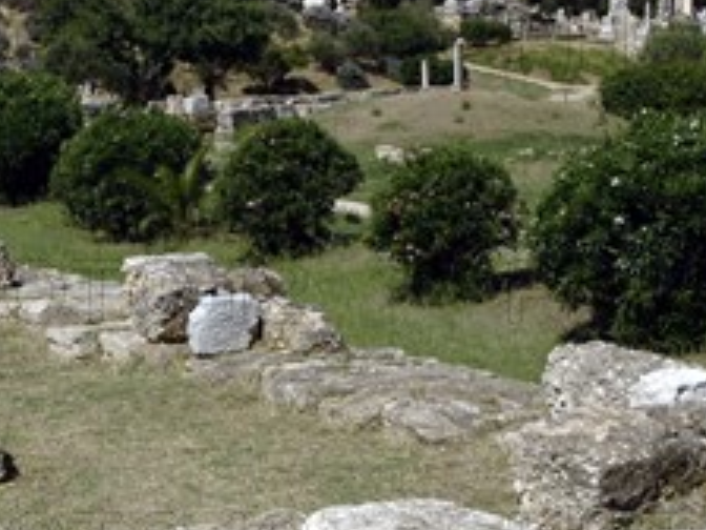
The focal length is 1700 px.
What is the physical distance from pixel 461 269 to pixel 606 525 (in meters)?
9.57

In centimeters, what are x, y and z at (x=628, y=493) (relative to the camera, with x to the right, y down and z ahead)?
(106, 88, 666)

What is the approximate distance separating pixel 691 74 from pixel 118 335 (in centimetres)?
2658

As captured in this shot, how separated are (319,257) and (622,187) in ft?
20.1

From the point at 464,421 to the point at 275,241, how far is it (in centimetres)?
1069

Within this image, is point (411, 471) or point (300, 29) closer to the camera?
point (411, 471)

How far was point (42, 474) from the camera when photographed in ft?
26.8

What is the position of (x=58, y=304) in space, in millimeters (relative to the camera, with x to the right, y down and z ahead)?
(-2180, 287, 12471)

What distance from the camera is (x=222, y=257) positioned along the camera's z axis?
19.4 metres

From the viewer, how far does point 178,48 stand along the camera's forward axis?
45.4 m

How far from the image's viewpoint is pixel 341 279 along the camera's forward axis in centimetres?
1751

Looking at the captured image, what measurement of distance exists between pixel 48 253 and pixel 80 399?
9726 millimetres

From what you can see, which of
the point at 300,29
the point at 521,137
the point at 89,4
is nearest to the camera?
the point at 521,137

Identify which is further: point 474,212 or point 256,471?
point 474,212

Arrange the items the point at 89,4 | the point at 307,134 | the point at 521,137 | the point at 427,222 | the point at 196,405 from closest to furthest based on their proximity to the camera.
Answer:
the point at 196,405 → the point at 427,222 → the point at 307,134 → the point at 521,137 → the point at 89,4

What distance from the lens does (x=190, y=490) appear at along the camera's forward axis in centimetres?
766

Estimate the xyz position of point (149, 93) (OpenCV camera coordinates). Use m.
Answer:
(-5.48, -4.63, 45.92)

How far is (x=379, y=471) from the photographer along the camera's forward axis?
25.8ft

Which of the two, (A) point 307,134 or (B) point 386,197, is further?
(A) point 307,134

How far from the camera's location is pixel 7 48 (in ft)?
182

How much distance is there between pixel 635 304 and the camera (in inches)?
532

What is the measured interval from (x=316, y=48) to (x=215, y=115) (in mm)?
18915

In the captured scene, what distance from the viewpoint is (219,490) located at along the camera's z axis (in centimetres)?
765
